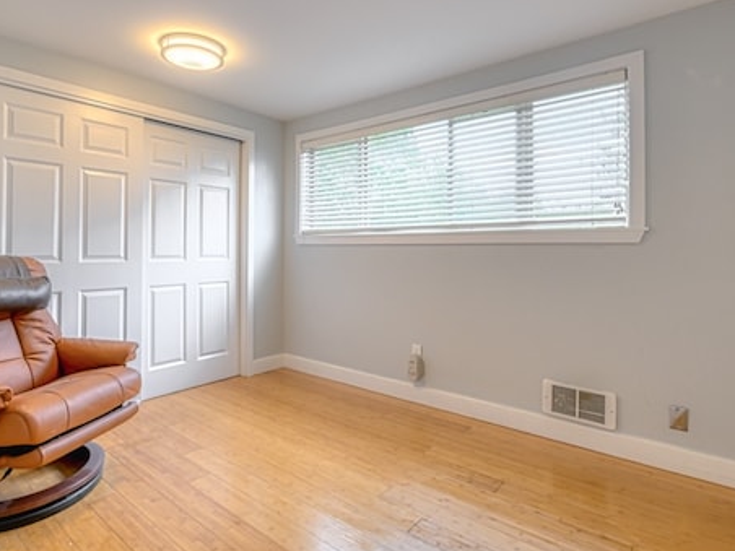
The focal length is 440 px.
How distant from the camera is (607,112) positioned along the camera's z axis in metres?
2.51

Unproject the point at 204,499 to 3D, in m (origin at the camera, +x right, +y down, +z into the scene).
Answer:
(-0.73, 0.99, 1.86)

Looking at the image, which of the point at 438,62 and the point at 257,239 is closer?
the point at 438,62

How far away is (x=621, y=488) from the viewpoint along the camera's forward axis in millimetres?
2144

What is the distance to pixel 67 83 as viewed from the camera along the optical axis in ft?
8.40

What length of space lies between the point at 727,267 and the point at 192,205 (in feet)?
11.0

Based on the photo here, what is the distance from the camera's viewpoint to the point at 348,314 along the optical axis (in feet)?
11.9

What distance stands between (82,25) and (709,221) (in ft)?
11.0

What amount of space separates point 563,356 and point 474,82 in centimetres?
183

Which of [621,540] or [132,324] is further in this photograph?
[132,324]

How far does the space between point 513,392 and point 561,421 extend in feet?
1.01

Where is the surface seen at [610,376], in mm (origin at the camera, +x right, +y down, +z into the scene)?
(1315, 555, 2509)

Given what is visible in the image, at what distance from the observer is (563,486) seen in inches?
84.0

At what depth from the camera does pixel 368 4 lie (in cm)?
215

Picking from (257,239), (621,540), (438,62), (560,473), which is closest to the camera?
(621,540)

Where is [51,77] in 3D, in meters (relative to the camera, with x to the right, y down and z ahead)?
(-1.93, -1.20, 2.49)

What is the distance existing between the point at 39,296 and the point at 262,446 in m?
1.41

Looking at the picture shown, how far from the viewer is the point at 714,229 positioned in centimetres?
224

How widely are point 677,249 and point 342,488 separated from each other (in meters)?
2.03

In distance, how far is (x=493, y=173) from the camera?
2.88 meters

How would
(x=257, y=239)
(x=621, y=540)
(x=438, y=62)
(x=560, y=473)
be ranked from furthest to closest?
(x=257, y=239) → (x=438, y=62) → (x=560, y=473) → (x=621, y=540)

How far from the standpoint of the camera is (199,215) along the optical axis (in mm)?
3443
